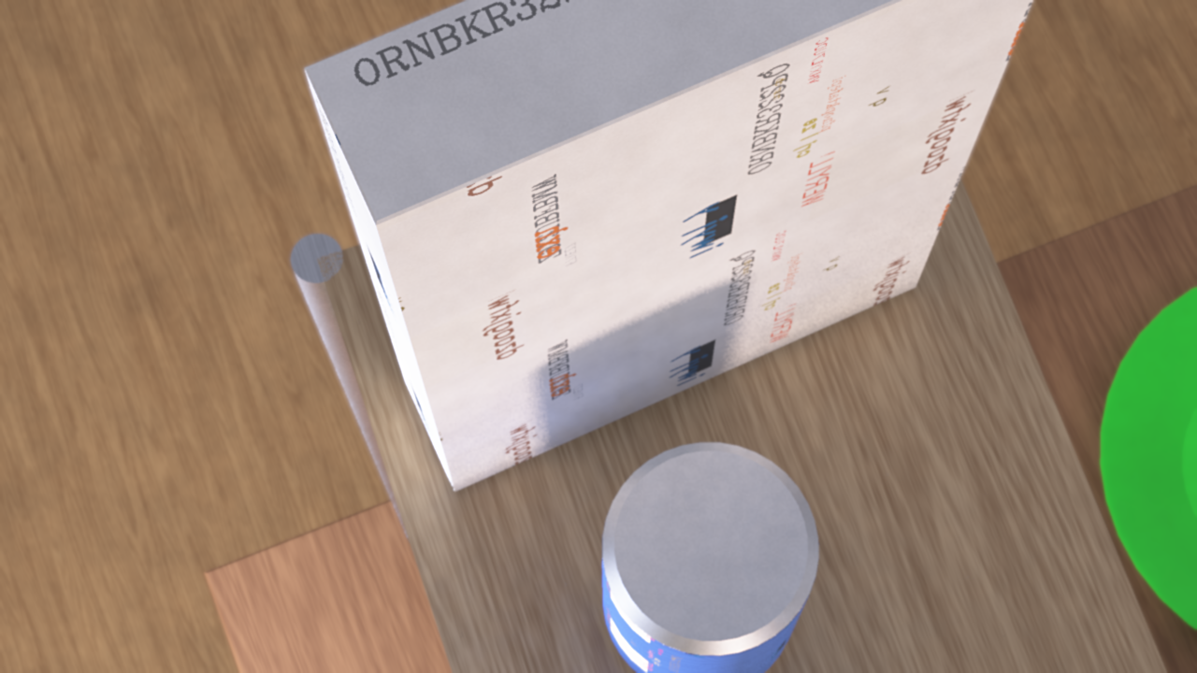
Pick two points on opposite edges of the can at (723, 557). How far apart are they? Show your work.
True size ≈ 7.3 cm
Endpoints: (602, 557), (818, 557)
Apparent size = 818 - 602 = 216 px
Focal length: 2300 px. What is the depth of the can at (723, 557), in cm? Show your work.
Depth = focal length * true size / apparent size = 2300 * 7.3 / 216 = 77.7 cm
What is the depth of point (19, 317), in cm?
238.4
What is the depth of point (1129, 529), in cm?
142.5
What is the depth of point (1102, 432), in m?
1.441
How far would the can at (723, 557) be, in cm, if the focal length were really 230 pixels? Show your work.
Depth = focal length * true size / apparent size = 230 * 7.3 / 216 = 7.8 cm
